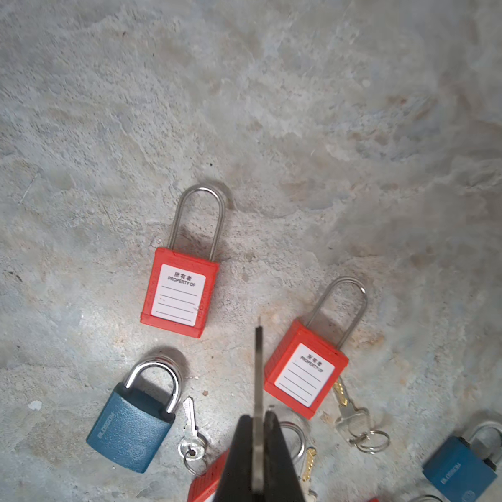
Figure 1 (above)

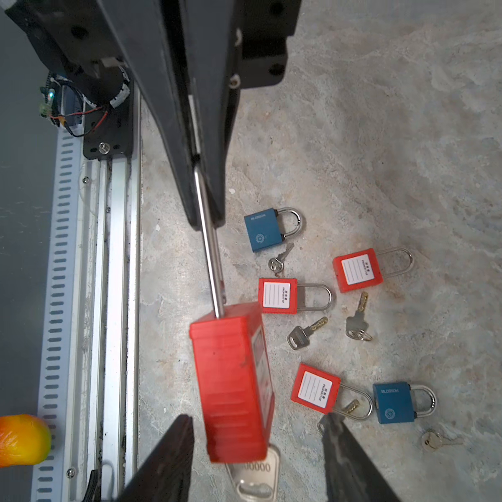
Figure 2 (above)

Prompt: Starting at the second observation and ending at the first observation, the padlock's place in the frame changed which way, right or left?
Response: Left

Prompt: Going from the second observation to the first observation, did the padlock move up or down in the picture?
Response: Down

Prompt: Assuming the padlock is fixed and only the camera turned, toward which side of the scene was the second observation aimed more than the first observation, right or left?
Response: Left

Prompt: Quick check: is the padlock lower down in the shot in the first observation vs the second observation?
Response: Yes

